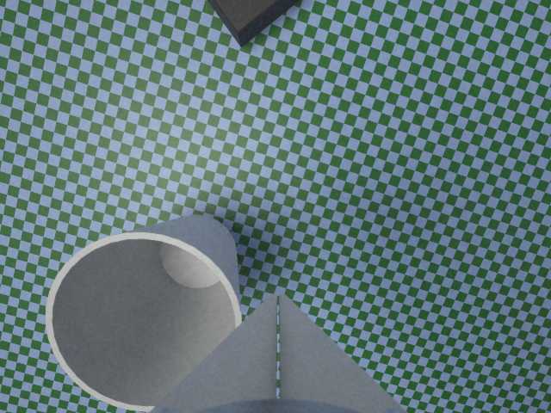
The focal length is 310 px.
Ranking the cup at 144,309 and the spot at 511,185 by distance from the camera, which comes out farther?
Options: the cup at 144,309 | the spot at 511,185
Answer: the spot at 511,185
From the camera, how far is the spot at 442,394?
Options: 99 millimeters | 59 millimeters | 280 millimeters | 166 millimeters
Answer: 280 millimeters
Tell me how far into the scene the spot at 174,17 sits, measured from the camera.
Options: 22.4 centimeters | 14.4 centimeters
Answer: 22.4 centimeters
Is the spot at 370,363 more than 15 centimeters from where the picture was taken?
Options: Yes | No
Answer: Yes
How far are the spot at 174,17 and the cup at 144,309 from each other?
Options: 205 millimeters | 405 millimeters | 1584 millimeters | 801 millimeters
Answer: 205 millimeters
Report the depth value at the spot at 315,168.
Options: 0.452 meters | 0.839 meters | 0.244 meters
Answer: 0.244 meters
